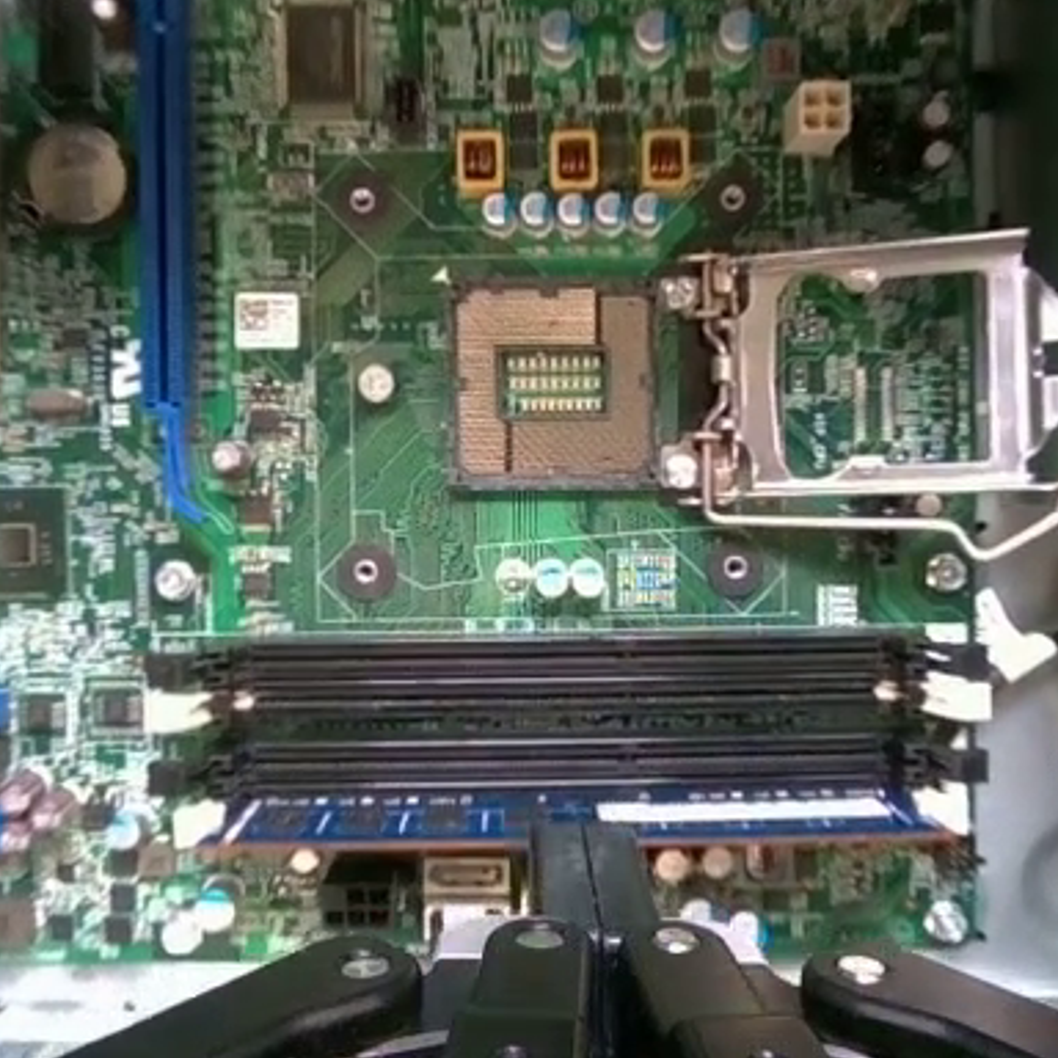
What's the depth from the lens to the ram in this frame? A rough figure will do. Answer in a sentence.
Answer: Measured from the camera, the ram is 207 millimetres away.
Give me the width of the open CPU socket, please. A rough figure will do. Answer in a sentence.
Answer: To fit around the open CPU socket, the fingers should spread 41 millimetres.
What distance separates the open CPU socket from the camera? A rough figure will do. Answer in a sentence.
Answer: In camera coordinates, the open CPU socket has a depth of 221 millimetres.
